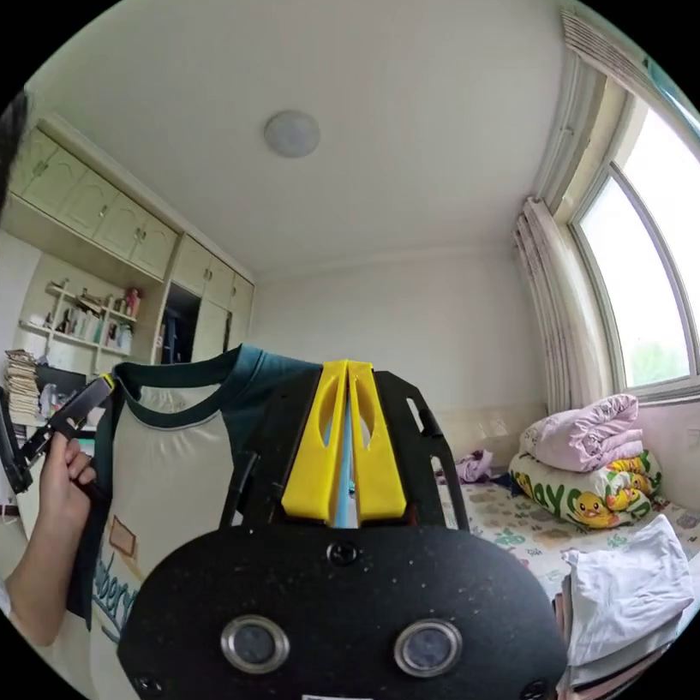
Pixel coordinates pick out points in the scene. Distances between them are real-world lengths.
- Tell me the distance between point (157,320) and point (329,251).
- 2.13m
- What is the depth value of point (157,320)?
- 1.92m
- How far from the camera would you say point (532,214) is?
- 1.74m
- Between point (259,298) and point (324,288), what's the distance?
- 1.02m
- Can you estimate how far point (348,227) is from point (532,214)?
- 1.92m
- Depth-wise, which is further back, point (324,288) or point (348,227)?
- Point (324,288)
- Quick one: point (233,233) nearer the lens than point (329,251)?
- Yes
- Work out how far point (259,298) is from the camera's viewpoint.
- 3.36m
